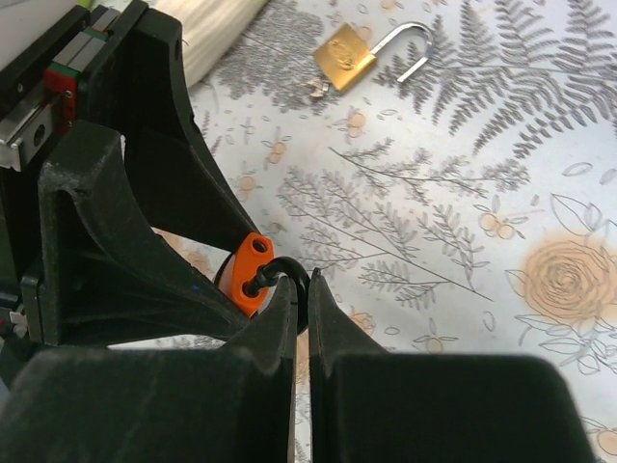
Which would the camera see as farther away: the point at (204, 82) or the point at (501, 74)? The point at (204, 82)
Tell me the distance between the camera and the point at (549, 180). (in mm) ~198 mm
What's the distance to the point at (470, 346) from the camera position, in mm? ~209 mm
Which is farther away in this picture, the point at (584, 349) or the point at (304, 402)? The point at (584, 349)
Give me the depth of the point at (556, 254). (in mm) ~194 mm
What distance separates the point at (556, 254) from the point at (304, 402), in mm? ~162 mm
